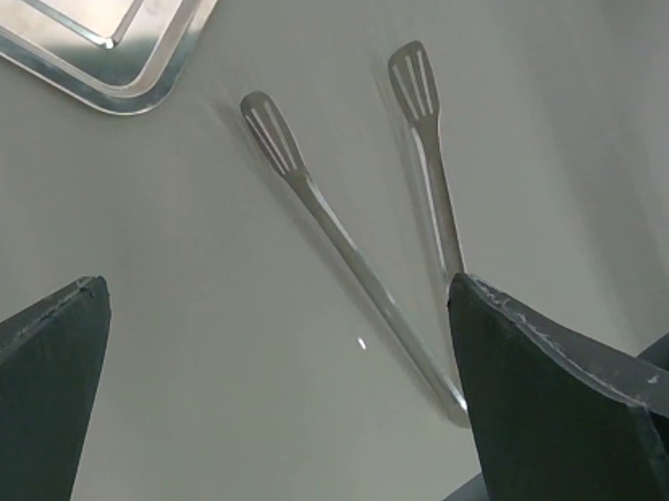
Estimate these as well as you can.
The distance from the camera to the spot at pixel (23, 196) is 324 mm.
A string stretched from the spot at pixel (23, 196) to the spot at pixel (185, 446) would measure 164 mm.
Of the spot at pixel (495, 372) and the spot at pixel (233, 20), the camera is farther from the spot at pixel (233, 20).
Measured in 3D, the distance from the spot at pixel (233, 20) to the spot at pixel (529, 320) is 352 mm.
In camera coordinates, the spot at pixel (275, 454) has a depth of 381 mm.
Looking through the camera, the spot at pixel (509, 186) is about 517 mm away.
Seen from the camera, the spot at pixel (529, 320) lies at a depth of 115 mm.
